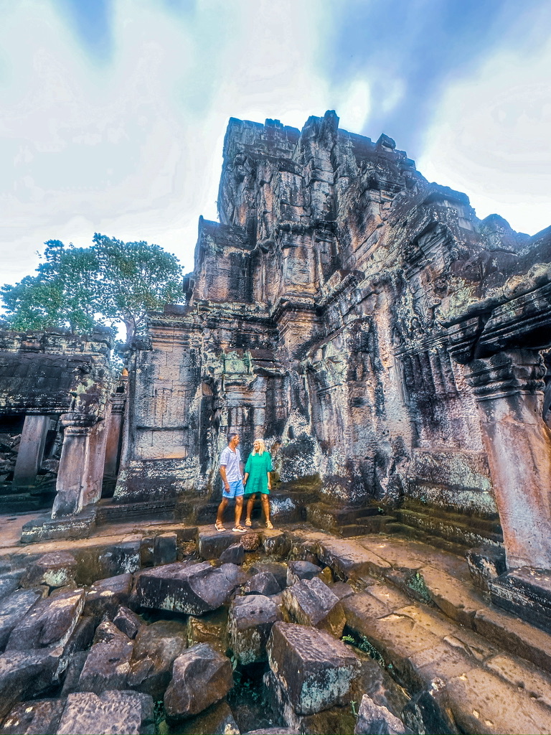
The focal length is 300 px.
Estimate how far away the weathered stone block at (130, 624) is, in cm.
257.6
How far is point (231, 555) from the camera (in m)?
3.753
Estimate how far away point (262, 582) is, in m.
2.941
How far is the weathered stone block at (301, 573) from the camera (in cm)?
310.5
